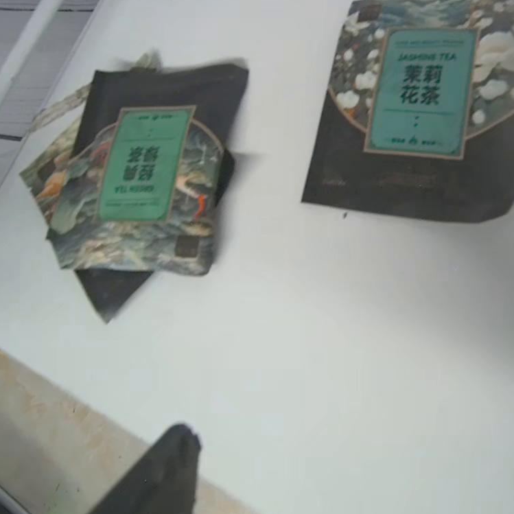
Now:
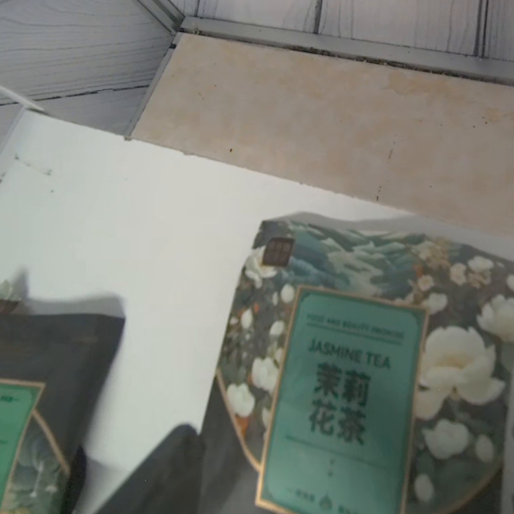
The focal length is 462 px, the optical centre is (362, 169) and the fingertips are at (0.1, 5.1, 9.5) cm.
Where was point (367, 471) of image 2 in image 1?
[441, 118]
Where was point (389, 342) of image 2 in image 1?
[454, 46]
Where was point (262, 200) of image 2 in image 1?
out of view
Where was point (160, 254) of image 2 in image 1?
[272, 29]
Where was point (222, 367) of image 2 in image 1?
[332, 84]
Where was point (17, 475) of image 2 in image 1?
[186, 154]
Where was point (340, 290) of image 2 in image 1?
[418, 26]
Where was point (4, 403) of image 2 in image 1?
[165, 119]
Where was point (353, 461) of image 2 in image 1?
[431, 114]
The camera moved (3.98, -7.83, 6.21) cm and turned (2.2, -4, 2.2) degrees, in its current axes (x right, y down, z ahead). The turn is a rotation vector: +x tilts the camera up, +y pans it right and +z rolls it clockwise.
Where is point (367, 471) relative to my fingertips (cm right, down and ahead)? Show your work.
In image 1: (441, 118)
Lens distortion: small
With the camera's turn undone = (441, 118) rotated by (-2.2, 4, -2.2) degrees = (473, 132)
Parallax in y = 132 - 471 = -339 px
Pixels from centre = 132 - 169 = -37 px
Depth = (focal length * move down - pixels from centre * move ahead) / parallax = (462 * (-7.83) - (-37) * 6.21) / (-339) = (-3617.46 - (-229.77)) / (-339) = -3387.69 / (-339) = 10.0 cm
Right of the camera ≈ 0.1 cm
Down from the camera ≈ 6.1 cm
From the fingertips = (right, down, depth) - fingertips = (0.1, 6.1, 10.0) - (0.1, 5.1, 9.5) = (0.0, 1.0, 0.5) cm
Between the fingers? maybe
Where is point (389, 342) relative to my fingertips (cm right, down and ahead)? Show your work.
In image 1: (454, 46)
Lens distortion: small, but non-square pixels can throw off triangulation
Depth ≈ 11.5 cm
Right of the camera ≈ 0.7 cm
Down from the camera ≈ 4.0 cm
From the fingertips = (right, down, depth) - fingertips = (0.7, 4.0, 11.5) - (0.1, 5.1, 9.5) = (0.6, -1.1, 2.0) cm
Between the fingers? no
